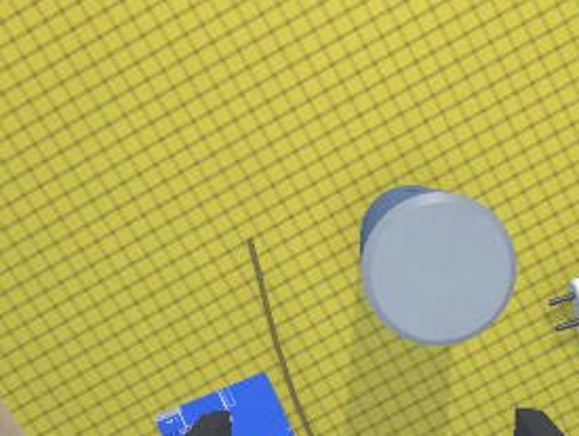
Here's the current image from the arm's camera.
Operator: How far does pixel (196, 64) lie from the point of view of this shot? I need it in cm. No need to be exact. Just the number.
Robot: 31
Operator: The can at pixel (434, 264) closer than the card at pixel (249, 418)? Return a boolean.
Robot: True
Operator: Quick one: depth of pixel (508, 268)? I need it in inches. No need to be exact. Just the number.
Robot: 7
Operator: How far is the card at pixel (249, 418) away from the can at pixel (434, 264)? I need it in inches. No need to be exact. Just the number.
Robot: 8
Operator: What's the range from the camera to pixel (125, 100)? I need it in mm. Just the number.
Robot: 317
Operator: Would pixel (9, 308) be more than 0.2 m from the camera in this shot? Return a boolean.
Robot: True
